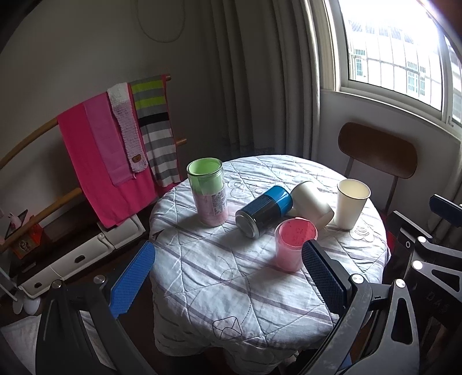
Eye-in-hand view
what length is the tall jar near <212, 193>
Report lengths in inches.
~5.5 in.

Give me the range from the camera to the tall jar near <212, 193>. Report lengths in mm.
~317 mm.

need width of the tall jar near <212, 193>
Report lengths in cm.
~6.2 cm.

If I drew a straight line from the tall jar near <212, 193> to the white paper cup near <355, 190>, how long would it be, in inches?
~11.2 in.

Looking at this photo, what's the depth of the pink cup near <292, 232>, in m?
~0.274 m.

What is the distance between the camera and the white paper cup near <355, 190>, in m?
~0.293 m.

